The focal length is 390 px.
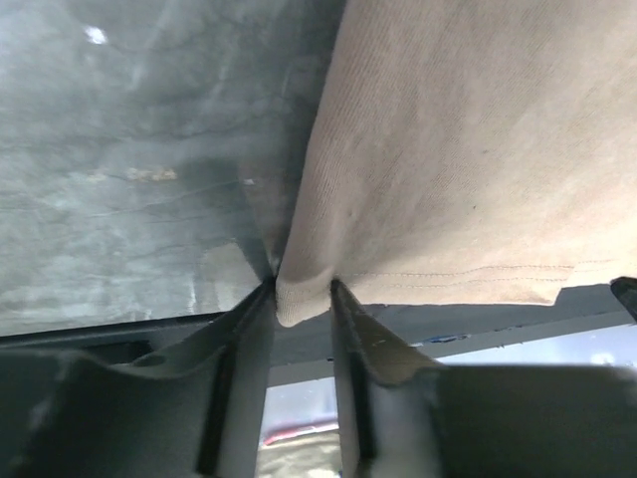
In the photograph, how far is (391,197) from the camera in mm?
106

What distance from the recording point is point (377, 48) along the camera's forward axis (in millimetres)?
69

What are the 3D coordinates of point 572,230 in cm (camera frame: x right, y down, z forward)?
(9.1, -0.4, 13.8)

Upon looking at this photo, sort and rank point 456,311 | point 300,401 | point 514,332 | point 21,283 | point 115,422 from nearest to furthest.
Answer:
point 115,422 < point 21,283 < point 456,311 < point 514,332 < point 300,401

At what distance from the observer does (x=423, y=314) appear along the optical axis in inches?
8.11

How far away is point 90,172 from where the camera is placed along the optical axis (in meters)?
0.09

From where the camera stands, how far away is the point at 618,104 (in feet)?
0.29

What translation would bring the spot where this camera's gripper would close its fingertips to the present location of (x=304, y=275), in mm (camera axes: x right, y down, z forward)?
(2, -7, -21)

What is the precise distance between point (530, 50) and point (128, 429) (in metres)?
0.09

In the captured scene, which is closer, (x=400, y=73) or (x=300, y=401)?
(x=400, y=73)

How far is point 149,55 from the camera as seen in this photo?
2.59 inches

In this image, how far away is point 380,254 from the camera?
131 mm

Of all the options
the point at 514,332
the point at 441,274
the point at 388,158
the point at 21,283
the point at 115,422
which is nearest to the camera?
the point at 115,422

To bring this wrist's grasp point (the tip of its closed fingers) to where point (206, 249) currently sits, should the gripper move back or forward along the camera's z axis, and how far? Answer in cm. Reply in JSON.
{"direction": "back", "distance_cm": 2.9}

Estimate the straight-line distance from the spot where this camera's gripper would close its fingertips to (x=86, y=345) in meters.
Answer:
0.10

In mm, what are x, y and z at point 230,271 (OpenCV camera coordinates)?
(-30, 10, 135)

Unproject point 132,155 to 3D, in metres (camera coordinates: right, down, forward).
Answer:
(-0.040, -0.018, 0.084)

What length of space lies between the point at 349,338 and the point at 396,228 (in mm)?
42

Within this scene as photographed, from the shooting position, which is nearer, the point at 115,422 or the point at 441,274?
the point at 115,422

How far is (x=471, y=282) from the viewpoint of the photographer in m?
0.16

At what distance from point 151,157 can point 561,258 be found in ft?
0.51

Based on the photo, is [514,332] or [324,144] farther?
[514,332]

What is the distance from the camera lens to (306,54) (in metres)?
0.07

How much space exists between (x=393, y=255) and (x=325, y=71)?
73 mm

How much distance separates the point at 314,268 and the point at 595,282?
0.540 ft

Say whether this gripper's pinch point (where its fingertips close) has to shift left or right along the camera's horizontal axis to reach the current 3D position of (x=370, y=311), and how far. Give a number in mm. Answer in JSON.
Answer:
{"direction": "right", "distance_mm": 32}

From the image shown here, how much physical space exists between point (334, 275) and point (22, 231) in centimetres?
9.1
